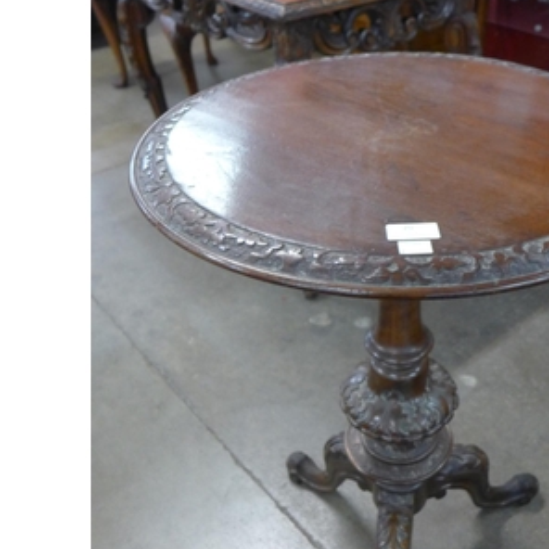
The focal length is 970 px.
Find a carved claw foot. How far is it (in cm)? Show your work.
Position in the image: (479, 483)
Edge pixels: (440, 472), (536, 494)
Size in the image = sqrt((536 - 440)**2 + (494 - 472)**2) = 98 px
Real size ~ 15.8 cm
Distance = focal length * real size / size in the image = 970 * 15.8 / 98 = 156.4 cm
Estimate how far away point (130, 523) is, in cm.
159.8
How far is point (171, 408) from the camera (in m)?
1.808
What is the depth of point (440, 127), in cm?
130.5
